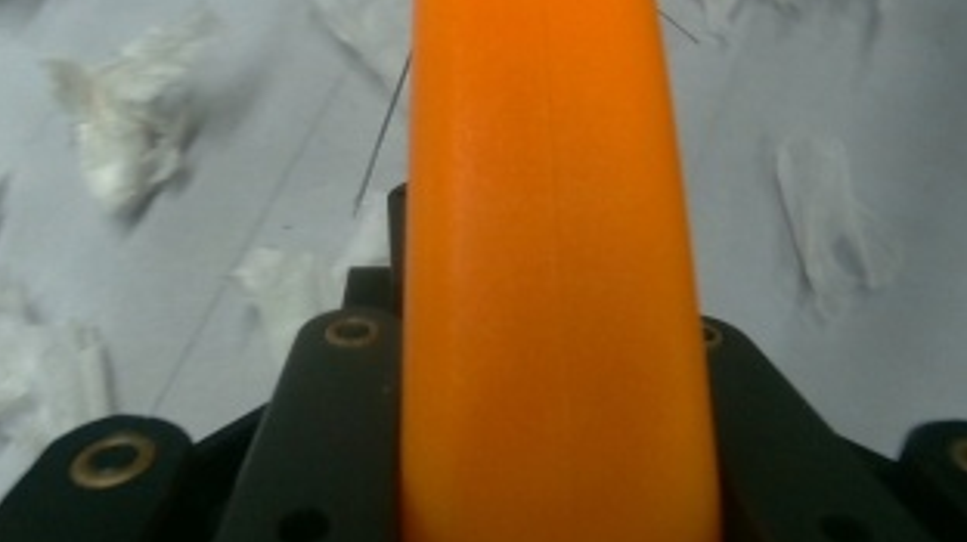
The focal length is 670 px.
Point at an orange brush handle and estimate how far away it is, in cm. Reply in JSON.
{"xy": [562, 490], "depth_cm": 5.8}
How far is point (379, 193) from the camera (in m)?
0.164
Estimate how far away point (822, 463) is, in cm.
6.3
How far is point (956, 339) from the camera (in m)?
0.151
